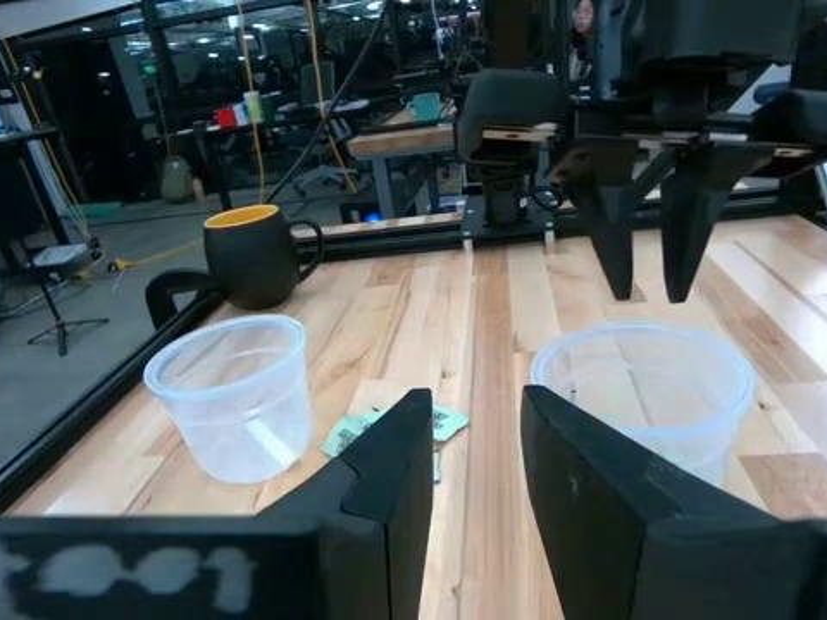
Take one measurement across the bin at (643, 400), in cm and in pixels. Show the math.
True span: about 10.1 cm
Edges: (575, 331), (742, 425)
Apparent span = sqrt((742 - 575)^2 + (425 - 331)^2) = 192 px
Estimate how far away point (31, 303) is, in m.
3.556
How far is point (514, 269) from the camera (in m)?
0.665
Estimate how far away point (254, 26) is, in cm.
442.3
